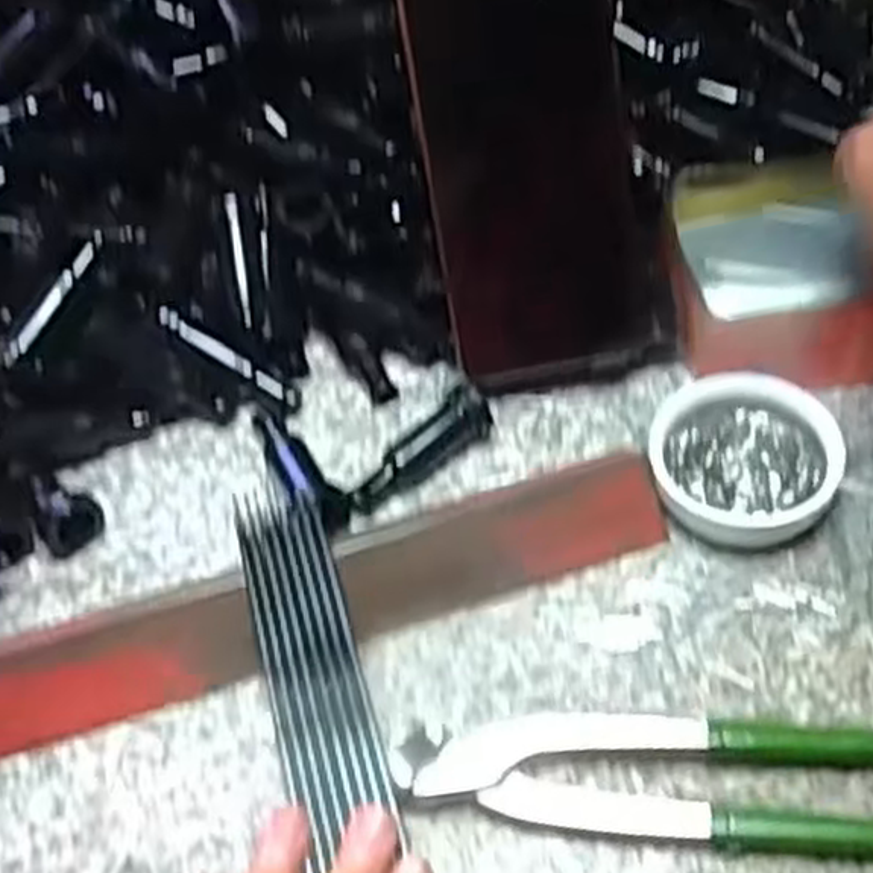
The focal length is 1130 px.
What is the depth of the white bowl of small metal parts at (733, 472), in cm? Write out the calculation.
Endpoints: (646, 459), (847, 459)
Real size ≈ 7.9 cm
Apparent size = 847 − 646 = 201 px
Depth = focal length × real size ÷ apparent size = 1130 × 7.9 ÷ 201 = 44.4 cm
